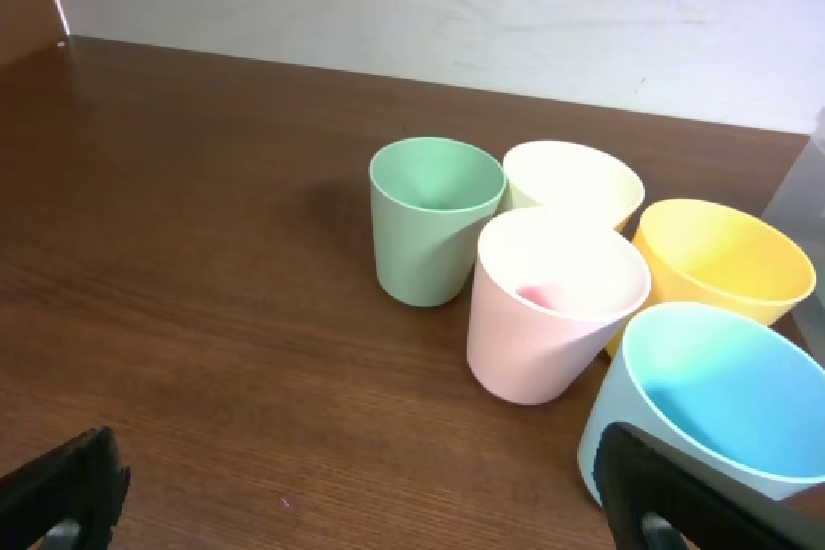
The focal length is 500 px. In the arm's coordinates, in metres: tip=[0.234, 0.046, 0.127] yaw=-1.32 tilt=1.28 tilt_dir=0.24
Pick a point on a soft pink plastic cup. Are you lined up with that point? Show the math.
Soft pink plastic cup: pixel (562, 281)
Where the gripper would land if lowered straight down: below the image
Error right in the image ≈ 0.112 m
Error up in the image ≈ 0.150 m
Image right, in the arm's axes = (cos(yaw), sin(yaw)) = (cos(-1.32), sin(-1.32)) = (0.248, -0.969)
Image up, in the arm's axes = (-sin(yaw), cos(yaw)) = (0.969, 0.248)
Move = error right * image right + error up * image up = 0.112 * (0.248, -0.969) + 0.150 * (0.969, 0.248) = (0.173, -0.071) m
Target = tip + move = (0.234, 0.046) + (0.173, -0.071) = (0.407, -0.025) m
Length of the move = sqrt(0.173^2 + (-0.071)^2) = 0.187 m
Lined up (within 0.02 m)? 0.187 >= 0.02, so no
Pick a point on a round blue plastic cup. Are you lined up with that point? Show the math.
Round blue plastic cup: pixel (715, 384)
Where the gripper would land if lowered straight down: below the image
Error right in the image ≈ 0.162 m
Error up in the image ≈ 0.082 m
Image right, in the arm's axes = (cos(yaw), sin(yaw)) = (cos(-1.32), sin(-1.32)) = (0.248, -0.969)
Image up, in the arm's axes = (-sin(yaw), cos(yaw)) = (0.969, 0.248)
Move = error right * image right + error up * image up = 0.162 * (0.248, -0.969) + 0.082 * (0.969, 0.248) = (0.120, -0.137) m
Target = tip + move = (0.234, 0.046) + (0.120, -0.137) = (0.354, -0.091) m
Length of the move = sqrt(0.120^2 + (-0.137)^2) = 0.182 m
Lined up (within 0.02 m)? 0.182 >= 0.02, so no
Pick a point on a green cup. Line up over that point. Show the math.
Green cup: pixel (436, 176)
Where the gripper would land if lowered straight down: below the image
Error right in the image ≈ 0.047 m
Error up in the image ≈ 0.224 m
Image right, in the arm's axes = (cos(yaw), sin(yaw)) = (cos(-1.32), sin(-1.32)) = (0.248, -0.969)
Image up, in the arm's axes = (-sin(yaw), cos(yaw)) = (0.969, 0.248)
Move = error right * image right + error up * image up = 0.047 * (0.248, -0.969) + 0.224 * (0.969, 0.248) = (0.229, 0.010) m
Target = tip + move = (0.234, 0.046) + (0.229, 0.010) = (0.463, 0.056) m
Length of the move = sqrt(0.229^2 + 0.010^2) = 0.229 m
Already lined up (within 0.02 m)? 0.229 >= 0.02, so no
